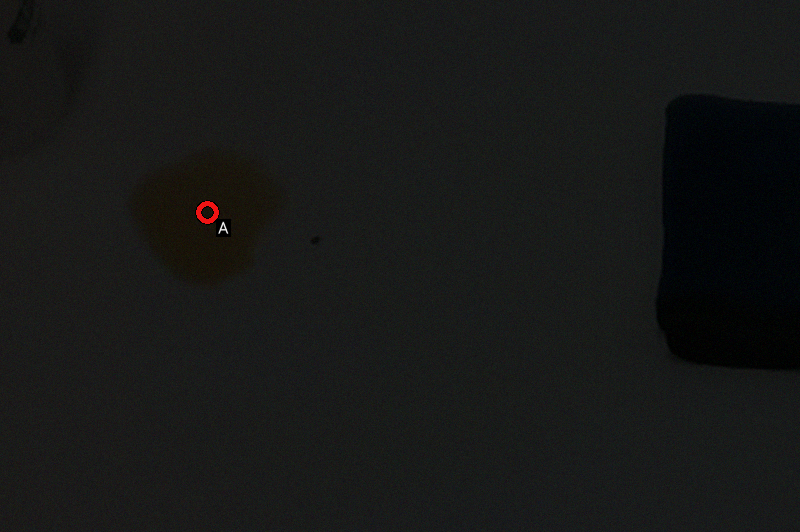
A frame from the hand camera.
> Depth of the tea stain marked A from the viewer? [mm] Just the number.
615
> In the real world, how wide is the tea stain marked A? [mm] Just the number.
57
